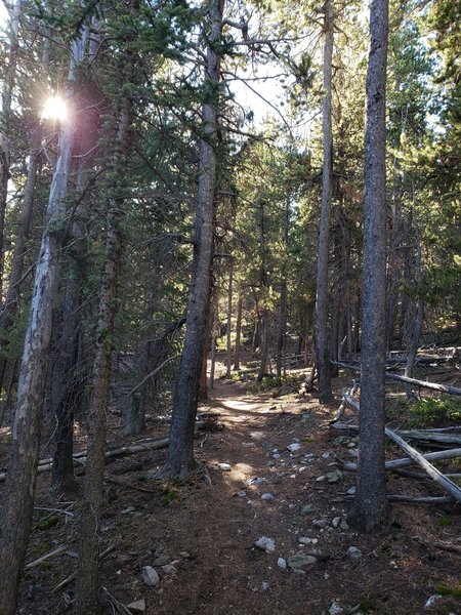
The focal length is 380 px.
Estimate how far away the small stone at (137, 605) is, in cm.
467.6
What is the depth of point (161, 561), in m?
5.555
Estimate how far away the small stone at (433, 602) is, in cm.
405.5
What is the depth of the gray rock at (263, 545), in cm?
576.4
